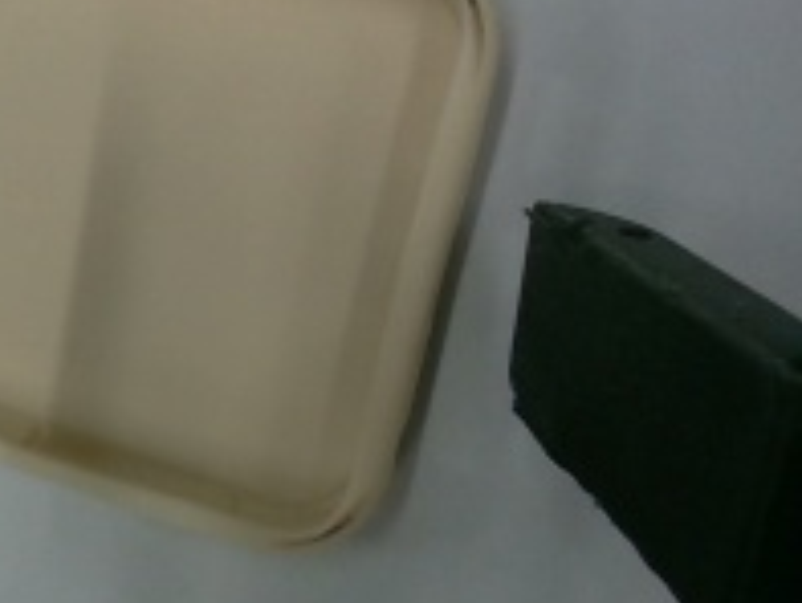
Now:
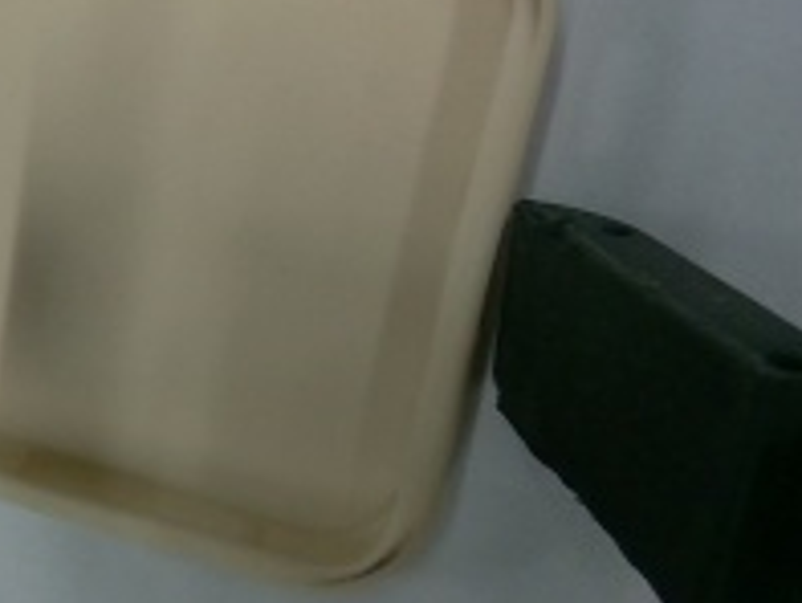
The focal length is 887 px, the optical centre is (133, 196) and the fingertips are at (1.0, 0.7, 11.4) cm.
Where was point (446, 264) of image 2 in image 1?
[399, 264]
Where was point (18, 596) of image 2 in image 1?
[27, 560]
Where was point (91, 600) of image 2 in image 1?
[91, 564]
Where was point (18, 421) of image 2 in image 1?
[30, 399]
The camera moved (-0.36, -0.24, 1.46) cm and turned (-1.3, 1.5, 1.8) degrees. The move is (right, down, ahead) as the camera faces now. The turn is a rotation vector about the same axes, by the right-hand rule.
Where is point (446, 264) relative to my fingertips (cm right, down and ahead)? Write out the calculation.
Same point in image 1: (399, 264)
Lens distortion: small
Corrected for the turn = (399, 264) rotated by (1.3, -1.5, -1.8) degrees = (375, 235)
Shift in x = 375 - 446 = -71 px
Pixels from centre = 375 - 133 = 242 px
Depth = (focal length × move right - pixels from centre × move ahead) / shift = (887 × (-0.36) - 242 × 1.46) / (-71) = (-319.32 - 353.32) / (-71) = -672.64 / (-71) = 9.5 cm
Right of the camera = (x - centre x) × depth / focal length = (446 - 133) × 9.5 / 887 = 3.4 cm
Down from the camera = (y - centre y) × depth / focal length = (264 - 196) × 9.5 / 887 = 0.7 cm
Offset = (right, down, depth) - fingertips = (3.4, 0.7, 9.5) - (1.0, 0.7, 11.4) = (2.4, 0.0, -1.9) cm
Between the fingers? maybe
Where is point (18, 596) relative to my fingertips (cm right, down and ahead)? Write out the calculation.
Same point in image 1: (27, 560)
Lens distortion: small
Corrected for the turn = (27, 560) rotated by (1.3, -1.5, -1.8) degrees = (16, 541)
Shift in y = 541 - 596 = -55 px
Pixels from centre = 541 - 196 = 345 px
Depth = (focal length × move down - pixels from centre × move ahead) / shift = (887 × (-0.24) - 345 × 1.46) / (-55) = (-212.88 - 503.7) / (-55) = -716.58 / (-55) = 13.0 cm
Right of the camera = (x - centre x) × depth / focal length = (18 - 133) × 13.0 / 887 = -1.7 cm
Down from the camera = (y - centre y) × depth / focal length = (596 - 196) × 13.0 / 887 = 5.9 cm
Offset = (right, down, depth) - fingertips = (-1.7, 5.9, 13.0) - (1.0, 0.7, 11.4) = (-2.7, 5.2, 1.6) cm
Between the fingers? no
